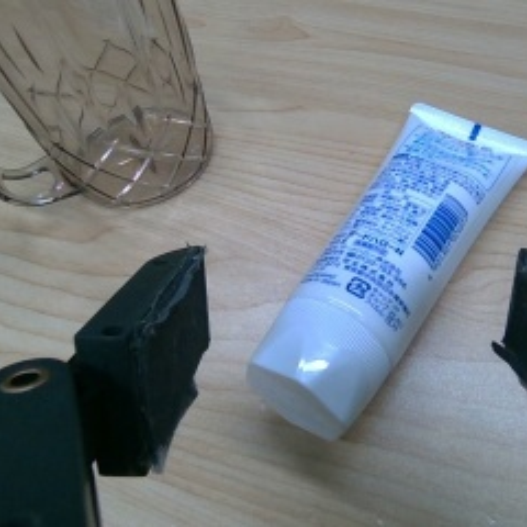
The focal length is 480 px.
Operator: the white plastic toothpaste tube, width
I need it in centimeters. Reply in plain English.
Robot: Just about 4 centimetres.
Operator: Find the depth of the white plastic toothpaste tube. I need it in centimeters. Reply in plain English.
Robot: Roughly 13 centimetres.
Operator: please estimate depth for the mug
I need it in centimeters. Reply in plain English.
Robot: Estimated at 15 centimetres.
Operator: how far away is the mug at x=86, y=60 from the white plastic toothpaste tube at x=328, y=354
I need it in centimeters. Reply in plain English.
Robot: It comes to 12 centimetres.
